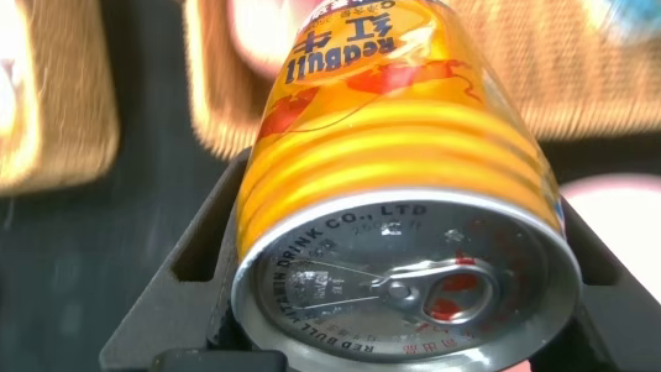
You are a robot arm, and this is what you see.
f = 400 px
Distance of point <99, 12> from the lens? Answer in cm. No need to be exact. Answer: Approximately 28 centimeters.
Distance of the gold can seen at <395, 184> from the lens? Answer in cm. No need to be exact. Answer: Approximately 6 centimeters.
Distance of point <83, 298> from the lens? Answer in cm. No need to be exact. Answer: Approximately 31 centimeters.
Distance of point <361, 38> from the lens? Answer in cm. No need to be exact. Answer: Approximately 9 centimeters.
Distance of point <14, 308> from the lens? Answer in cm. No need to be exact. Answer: Approximately 32 centimeters.
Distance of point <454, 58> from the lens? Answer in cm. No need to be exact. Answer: Approximately 8 centimeters.
